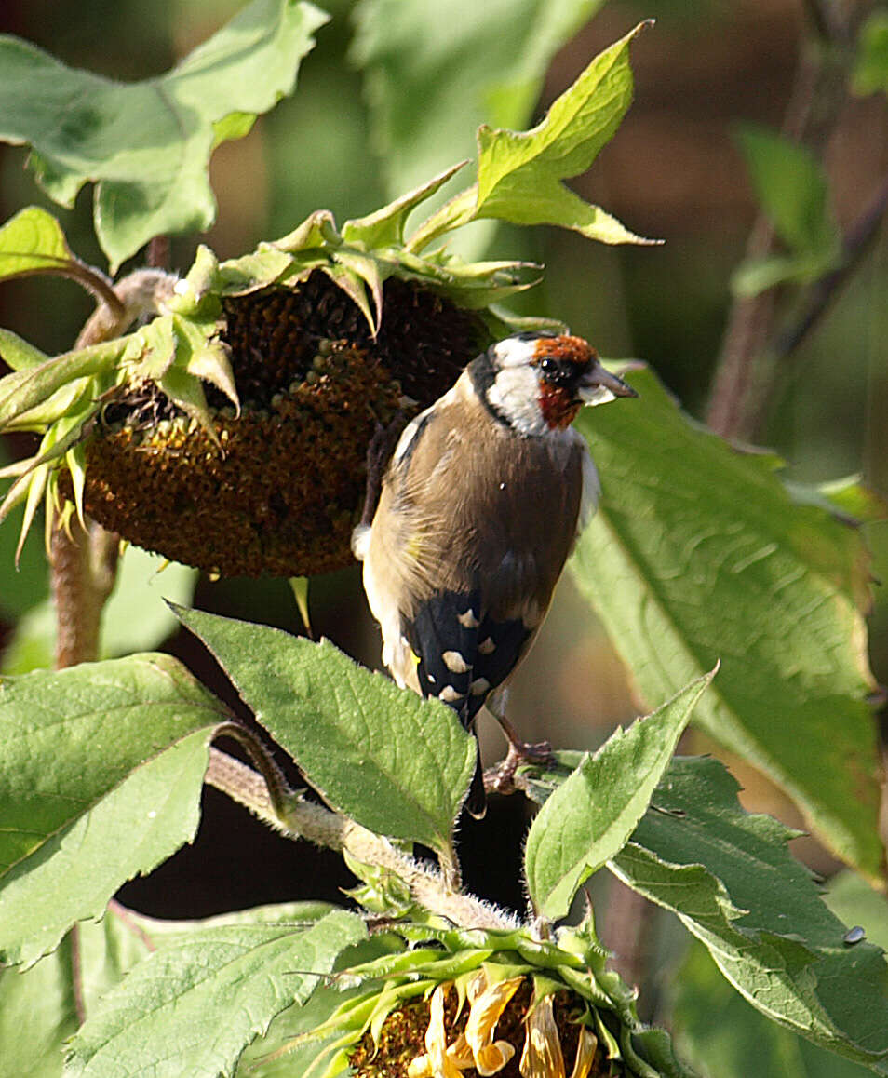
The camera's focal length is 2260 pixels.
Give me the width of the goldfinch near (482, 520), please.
0.054 metres
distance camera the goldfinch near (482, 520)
0.588 metres
